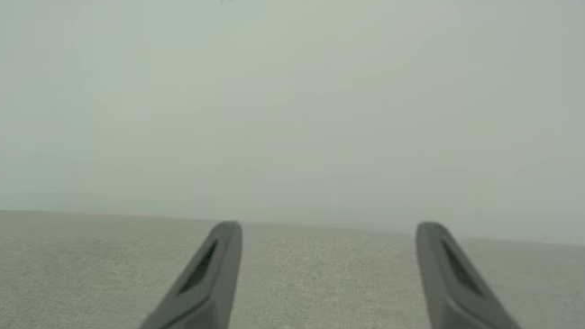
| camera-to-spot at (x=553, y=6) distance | 50.2 cm. |
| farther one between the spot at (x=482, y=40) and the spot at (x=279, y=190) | The spot at (x=279, y=190). |
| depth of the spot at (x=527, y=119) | 54.3 cm. |
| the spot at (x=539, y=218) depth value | 57.3 cm. |
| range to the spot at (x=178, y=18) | 63.7 cm. |
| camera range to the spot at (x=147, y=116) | 69.9 cm. |
